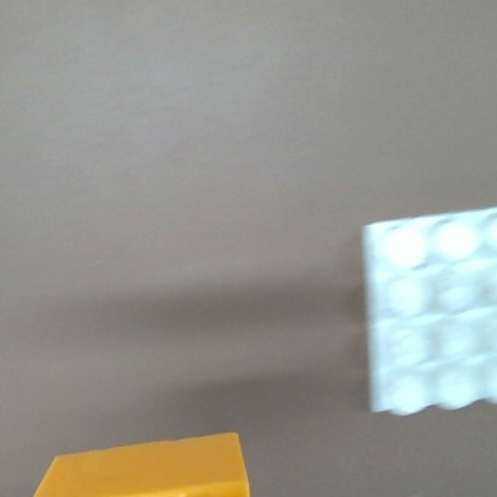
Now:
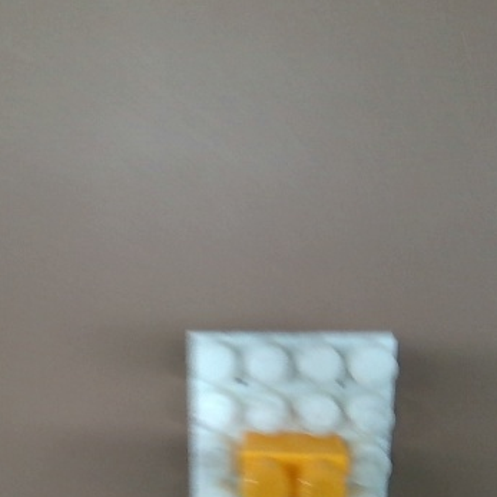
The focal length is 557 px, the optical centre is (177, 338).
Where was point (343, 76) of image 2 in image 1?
out of view
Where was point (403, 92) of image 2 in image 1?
out of view
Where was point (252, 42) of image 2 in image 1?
out of view
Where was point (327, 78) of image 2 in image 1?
out of view
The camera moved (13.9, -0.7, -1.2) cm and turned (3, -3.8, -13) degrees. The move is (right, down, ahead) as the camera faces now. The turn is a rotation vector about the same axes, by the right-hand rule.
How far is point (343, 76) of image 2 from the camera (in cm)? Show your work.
In image 1: out of view, so can't triangulate
Depth by eye: about 31.9 cm
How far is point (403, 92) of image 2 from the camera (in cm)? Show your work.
In image 1: out of view, so can't triangulate
Depth by eye: about 31.6 cm
